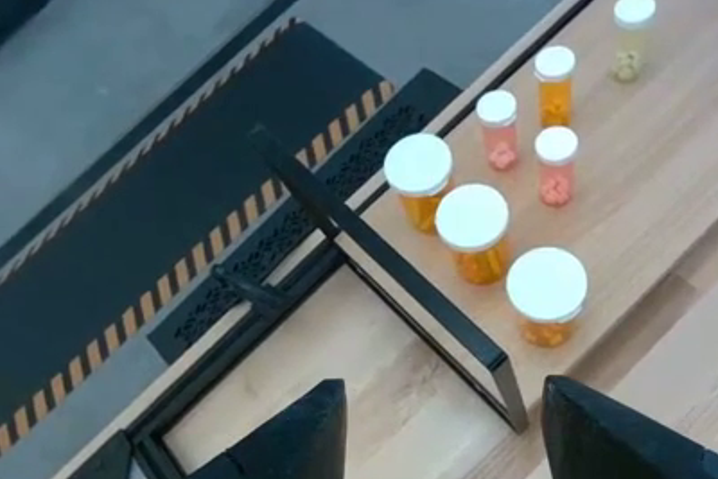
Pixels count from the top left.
If this photo were rotated 90 degrees clockwise, would the small pale bottle at pixel (474, 216) end up nearer the top or bottom? bottom
If someone wants to set a spoon beside the small pale bottle at pixel (474, 216) on the side opposite the gripper, which side, right or left, in the camera's view should they use? right
